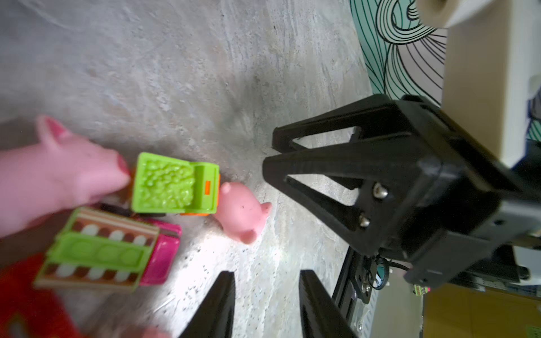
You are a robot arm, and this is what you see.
For pointing at the pink pig at [59, 174], the required shift in the wrist image is up.
The depth of the pink pig at [59, 174] is 65 millimeters.
Measured left/right from the fingertips, the pink pig at [59, 174] sits 72 millimeters to the left.
